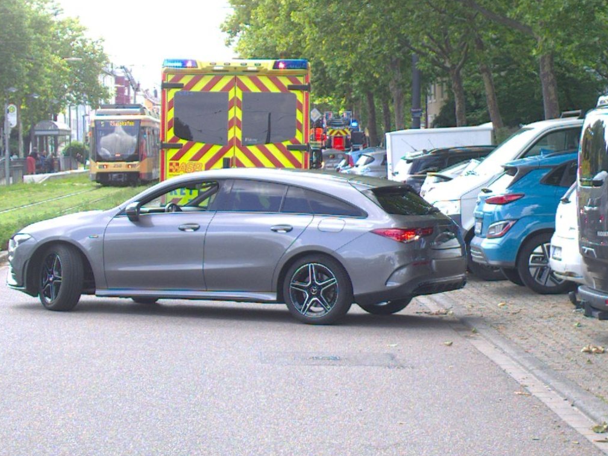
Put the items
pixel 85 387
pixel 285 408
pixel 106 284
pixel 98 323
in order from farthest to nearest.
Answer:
pixel 106 284 → pixel 98 323 → pixel 85 387 → pixel 285 408

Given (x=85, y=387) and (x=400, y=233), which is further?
(x=400, y=233)

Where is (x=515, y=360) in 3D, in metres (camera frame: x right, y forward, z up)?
(1.65, 16.11, -1.03)

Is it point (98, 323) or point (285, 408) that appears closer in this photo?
point (285, 408)

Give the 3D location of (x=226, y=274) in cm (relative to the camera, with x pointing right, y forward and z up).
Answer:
(-73, 1950, -44)

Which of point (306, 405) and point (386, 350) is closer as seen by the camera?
point (306, 405)

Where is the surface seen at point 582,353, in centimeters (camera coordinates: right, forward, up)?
(219, 1622, -98)

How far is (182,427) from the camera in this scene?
467 inches

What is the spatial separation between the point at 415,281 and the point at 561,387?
15.2 ft

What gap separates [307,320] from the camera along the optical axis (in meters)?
19.5

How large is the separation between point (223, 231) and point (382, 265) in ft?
5.44

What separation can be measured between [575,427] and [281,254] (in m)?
7.40

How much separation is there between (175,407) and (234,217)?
6.99 meters

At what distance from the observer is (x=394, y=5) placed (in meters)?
58.5

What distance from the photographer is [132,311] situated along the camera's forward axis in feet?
66.8

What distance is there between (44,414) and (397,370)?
3.74 metres

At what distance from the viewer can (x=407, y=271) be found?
18.9 m

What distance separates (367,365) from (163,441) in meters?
4.40

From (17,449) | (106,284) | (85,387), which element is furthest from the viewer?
(106,284)

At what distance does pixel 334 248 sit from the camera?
62.4 ft

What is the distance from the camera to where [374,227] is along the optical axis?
19.0 m

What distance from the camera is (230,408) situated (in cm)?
1272

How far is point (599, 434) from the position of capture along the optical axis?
11857mm
